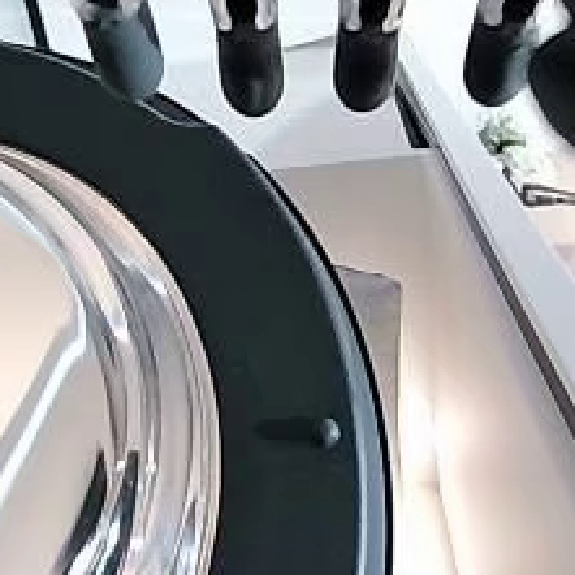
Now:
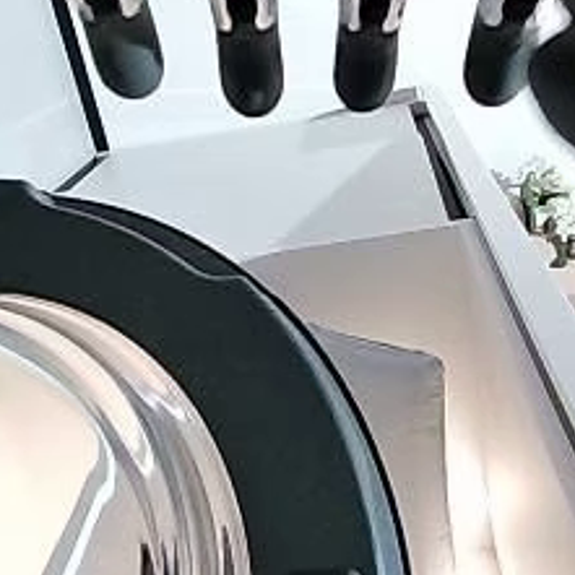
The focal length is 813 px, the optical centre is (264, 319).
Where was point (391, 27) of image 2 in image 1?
on the gripper
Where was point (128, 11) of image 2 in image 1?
on the gripper
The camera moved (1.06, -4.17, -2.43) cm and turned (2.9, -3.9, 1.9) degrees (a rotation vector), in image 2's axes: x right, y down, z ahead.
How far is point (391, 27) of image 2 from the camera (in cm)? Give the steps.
In image 1: it moves with the camera, so can't triangulate
Depth ≈ 18.5 cm
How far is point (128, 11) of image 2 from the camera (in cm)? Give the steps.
In image 1: it moves with the camera, so can't triangulate
Depth ≈ 15.7 cm
